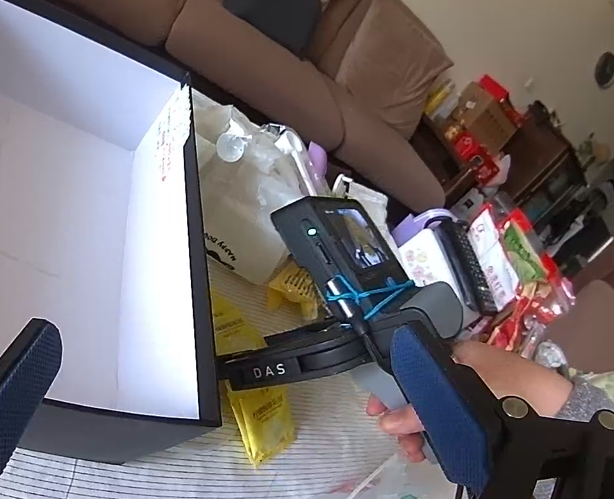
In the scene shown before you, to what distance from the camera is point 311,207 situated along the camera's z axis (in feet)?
0.86

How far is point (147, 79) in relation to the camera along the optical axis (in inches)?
13.34

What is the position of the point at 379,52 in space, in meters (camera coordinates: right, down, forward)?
(0.353, -0.850, 1.586)

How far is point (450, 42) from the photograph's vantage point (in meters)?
1.98

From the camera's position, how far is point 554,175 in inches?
95.92

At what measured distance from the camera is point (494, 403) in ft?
0.27

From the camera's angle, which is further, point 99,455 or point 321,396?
point 321,396

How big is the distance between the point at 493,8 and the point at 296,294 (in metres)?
2.34

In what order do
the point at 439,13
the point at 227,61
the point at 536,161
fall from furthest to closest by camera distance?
the point at 536,161 > the point at 439,13 > the point at 227,61

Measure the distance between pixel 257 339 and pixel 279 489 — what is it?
0.14 metres

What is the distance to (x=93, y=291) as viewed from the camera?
27.5 cm

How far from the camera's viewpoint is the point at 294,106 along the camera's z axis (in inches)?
45.26

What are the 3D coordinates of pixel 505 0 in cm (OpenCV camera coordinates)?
(129.0, -140.4, 182.5)

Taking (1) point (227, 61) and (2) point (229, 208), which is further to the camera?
(1) point (227, 61)

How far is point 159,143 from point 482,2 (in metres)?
2.31

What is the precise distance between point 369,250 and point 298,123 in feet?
3.21

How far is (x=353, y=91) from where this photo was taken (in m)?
1.63

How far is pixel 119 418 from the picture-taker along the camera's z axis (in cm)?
12.9

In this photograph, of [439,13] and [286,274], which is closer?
[286,274]

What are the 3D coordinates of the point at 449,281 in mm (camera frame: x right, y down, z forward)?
(238, 56, 627)

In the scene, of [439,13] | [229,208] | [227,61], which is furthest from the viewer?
[439,13]

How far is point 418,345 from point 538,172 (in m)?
2.77

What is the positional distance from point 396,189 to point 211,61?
2.771 feet
